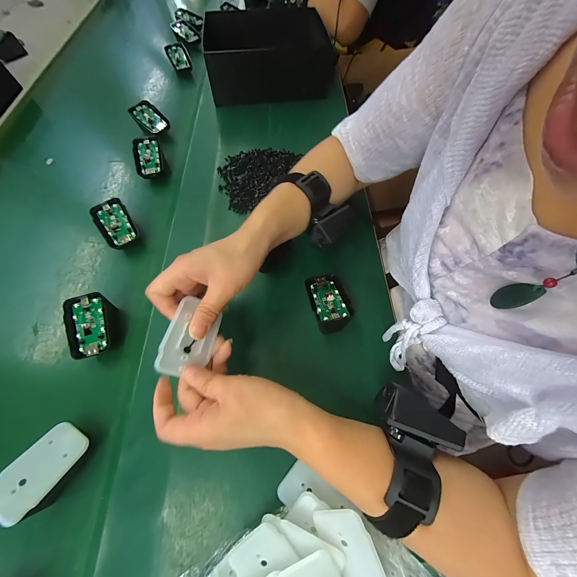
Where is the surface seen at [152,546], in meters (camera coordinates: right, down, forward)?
(-0.114, 0.217, 0.218)

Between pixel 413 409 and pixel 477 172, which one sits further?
pixel 413 409

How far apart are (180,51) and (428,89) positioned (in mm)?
593

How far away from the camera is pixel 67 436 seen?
244 mm

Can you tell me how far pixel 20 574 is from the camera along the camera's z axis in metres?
0.217

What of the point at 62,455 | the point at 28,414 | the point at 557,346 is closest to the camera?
the point at 557,346

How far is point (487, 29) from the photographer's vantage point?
17.2 centimetres

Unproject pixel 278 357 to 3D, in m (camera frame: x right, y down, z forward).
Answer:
(-0.012, 0.081, 0.304)

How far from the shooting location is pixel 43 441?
0.238 meters

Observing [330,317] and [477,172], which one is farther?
[330,317]

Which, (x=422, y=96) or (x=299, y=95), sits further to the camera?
(x=299, y=95)

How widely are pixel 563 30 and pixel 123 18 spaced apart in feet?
3.889

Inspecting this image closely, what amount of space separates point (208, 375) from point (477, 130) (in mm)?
276

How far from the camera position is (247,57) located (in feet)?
1.576

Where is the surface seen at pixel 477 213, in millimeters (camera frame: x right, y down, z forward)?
(134, -53, 184)

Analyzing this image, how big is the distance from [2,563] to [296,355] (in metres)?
0.305

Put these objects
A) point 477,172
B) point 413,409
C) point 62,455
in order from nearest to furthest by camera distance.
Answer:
1. point 477,172
2. point 413,409
3. point 62,455

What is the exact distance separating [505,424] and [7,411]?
83.5cm

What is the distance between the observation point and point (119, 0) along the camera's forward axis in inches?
31.63

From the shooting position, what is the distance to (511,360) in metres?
0.161

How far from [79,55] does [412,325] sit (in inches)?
40.54

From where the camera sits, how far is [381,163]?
30.5cm

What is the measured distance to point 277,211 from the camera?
269mm
